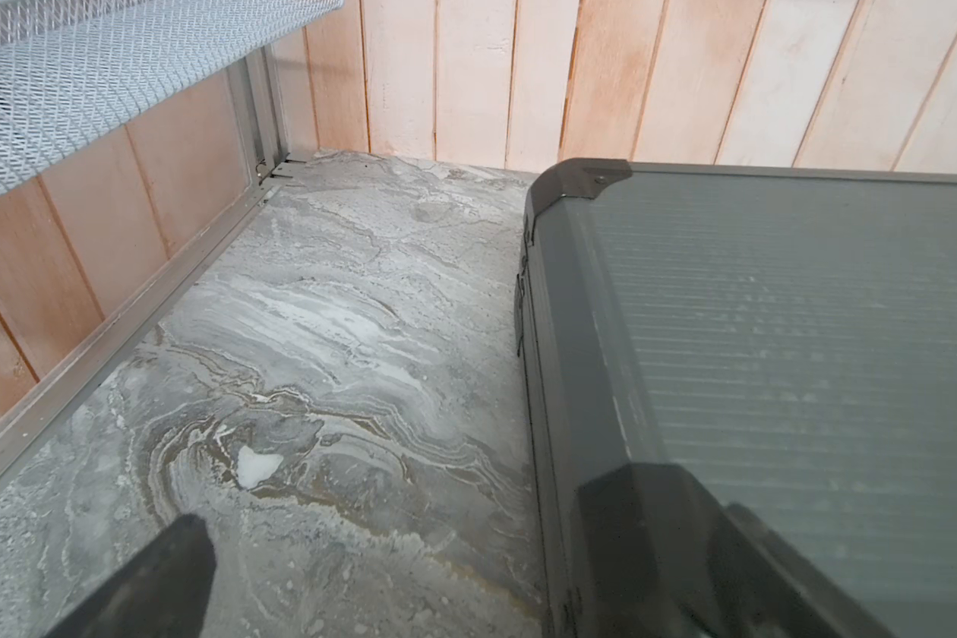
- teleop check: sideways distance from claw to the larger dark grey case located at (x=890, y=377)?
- Should be 5.0 inches right.
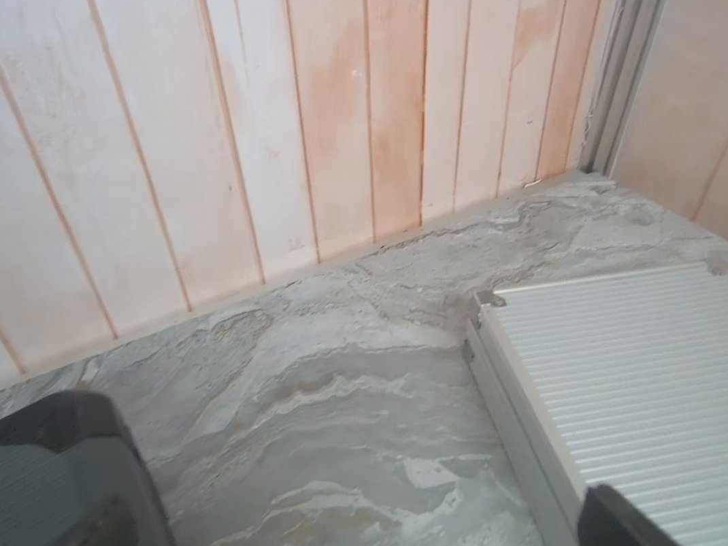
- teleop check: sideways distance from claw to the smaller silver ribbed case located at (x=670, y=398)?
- Should be 7.1 inches right.
